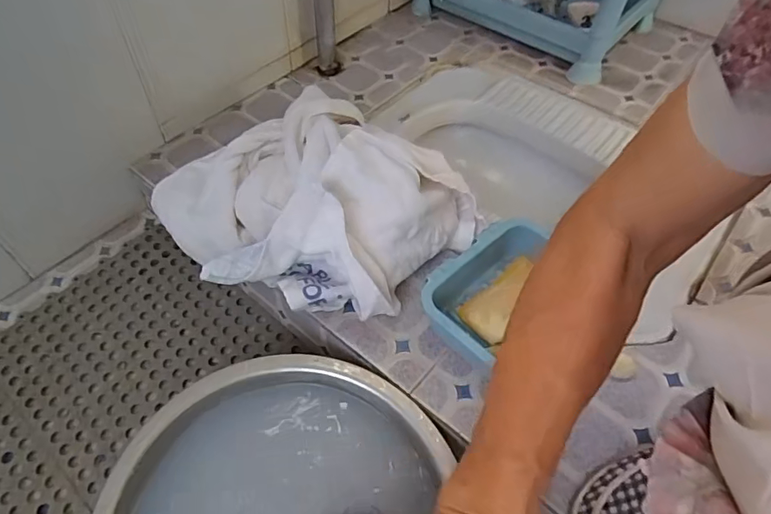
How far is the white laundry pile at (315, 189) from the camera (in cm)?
58.5
